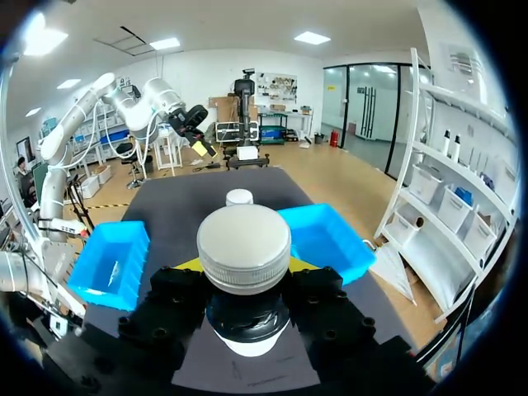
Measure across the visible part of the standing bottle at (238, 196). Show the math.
True span: about 3.9 cm
Edge pixels: (226, 197), (252, 195)
Span in the image = sqrt((252 - 226)^2 + (197 - 195)^2) = 26 px
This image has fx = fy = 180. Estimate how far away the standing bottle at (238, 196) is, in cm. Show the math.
Depth = focal length * true span / span in the image = 180 * 3.9 / 26 = 27.0 cm
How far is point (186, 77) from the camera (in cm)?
325.2
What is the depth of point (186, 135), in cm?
43.8
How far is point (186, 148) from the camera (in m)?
3.684
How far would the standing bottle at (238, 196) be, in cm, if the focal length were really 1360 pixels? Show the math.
Depth = focal length * true span / span in the image = 1360 * 3.9 / 26 = 204.0 cm
